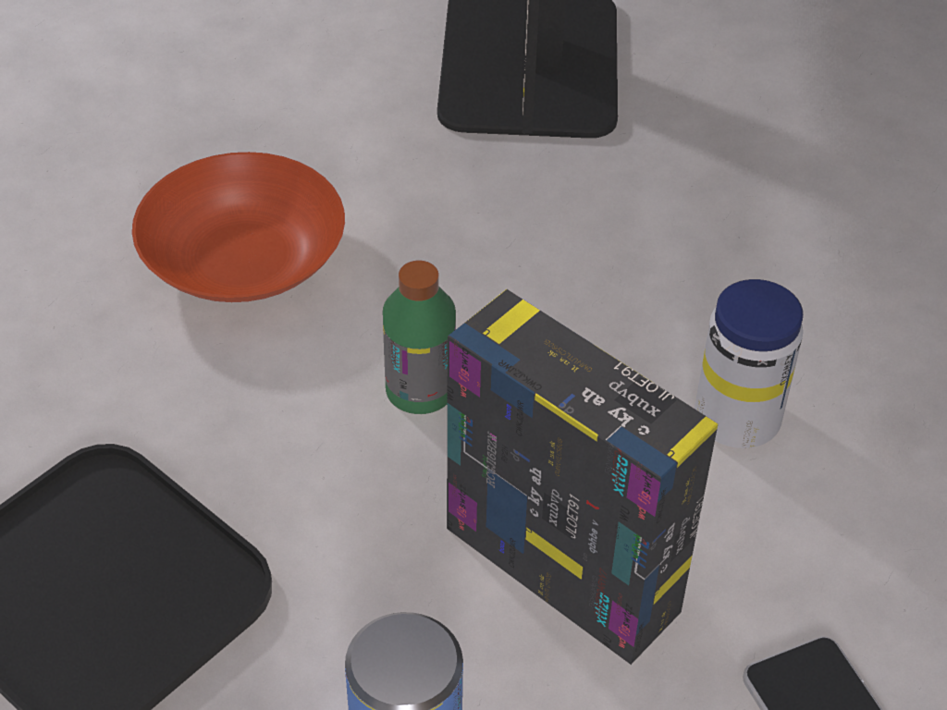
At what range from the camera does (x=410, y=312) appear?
4.028 feet

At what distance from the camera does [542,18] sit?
152.7 centimetres

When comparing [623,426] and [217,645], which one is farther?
[217,645]

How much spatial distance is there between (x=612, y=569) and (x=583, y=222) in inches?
17.51

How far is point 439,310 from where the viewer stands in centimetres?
123.3

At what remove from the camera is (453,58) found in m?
1.589

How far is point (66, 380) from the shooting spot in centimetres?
131.7

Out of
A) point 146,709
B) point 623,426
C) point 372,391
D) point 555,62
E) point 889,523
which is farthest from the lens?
point 555,62

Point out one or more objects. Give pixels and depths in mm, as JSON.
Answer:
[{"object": "jar", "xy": [750, 361], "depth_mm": 1200}, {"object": "box", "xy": [573, 472], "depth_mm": 1055}]

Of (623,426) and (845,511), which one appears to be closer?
(623,426)

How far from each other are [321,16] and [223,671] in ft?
2.485

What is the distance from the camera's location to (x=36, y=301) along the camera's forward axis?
4.513 ft

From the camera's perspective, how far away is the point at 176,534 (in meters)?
1.213

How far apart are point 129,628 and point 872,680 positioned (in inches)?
20.59

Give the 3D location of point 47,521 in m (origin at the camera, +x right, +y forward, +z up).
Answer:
(-0.317, 1.220, -0.124)

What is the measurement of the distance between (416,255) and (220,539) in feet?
1.097

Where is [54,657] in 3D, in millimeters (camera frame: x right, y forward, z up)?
(-292, 1142, -211)

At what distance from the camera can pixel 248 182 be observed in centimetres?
144.8
